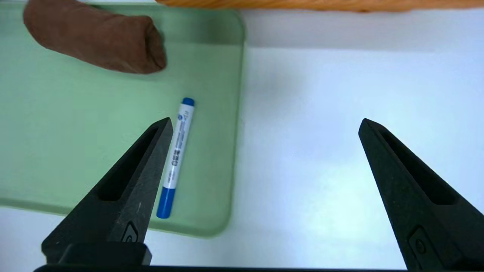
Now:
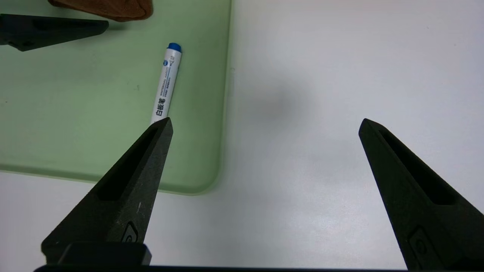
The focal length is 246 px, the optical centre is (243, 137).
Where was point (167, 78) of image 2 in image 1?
[181, 132]
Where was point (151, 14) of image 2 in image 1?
[165, 67]
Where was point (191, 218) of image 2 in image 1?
[205, 256]
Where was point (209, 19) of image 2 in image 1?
[220, 74]
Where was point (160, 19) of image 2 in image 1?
[174, 72]
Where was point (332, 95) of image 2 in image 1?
[336, 149]
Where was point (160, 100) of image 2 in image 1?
[175, 152]
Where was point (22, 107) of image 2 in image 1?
[43, 150]
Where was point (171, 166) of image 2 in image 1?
[186, 210]
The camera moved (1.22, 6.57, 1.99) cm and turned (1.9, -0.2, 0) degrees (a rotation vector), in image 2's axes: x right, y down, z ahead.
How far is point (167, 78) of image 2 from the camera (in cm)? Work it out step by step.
Same point in image 1: (181, 132)
Lens distortion: small
Corrected for the turn = (181, 132) rotated by (-1.9, 0.2, 0) degrees = (182, 140)
Shift in y = 140 - 78 = 62 px
Pixels from centre = 140 - 137 = 3 px
Depth = (focal length × move down - pixels from centre × move ahead) / shift = (246 × 6.57 - 3 × 1.99) / 62 = (1616.22 - 5.97) / 62 = 1610.25 / 62 = 26.0 cm
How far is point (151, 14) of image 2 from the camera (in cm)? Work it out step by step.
Same point in image 1: (165, 67)
Lens distortion: small
Corrected for the turn = (165, 67) rotated by (-1.9, 0.2, 0) degrees = (167, 76)
Shift in y = 76 - 14 = 62 px
Pixels from centre = 76 - 137 = -61 px
Depth = (focal length × move down - pixels from centre × move ahead) / shift = (246 × 6.57 - (-61) × 1.99) / 62 = (1616.22 - (-121.39)) / 62 = 1737.61 / 62 = 28.0 cm
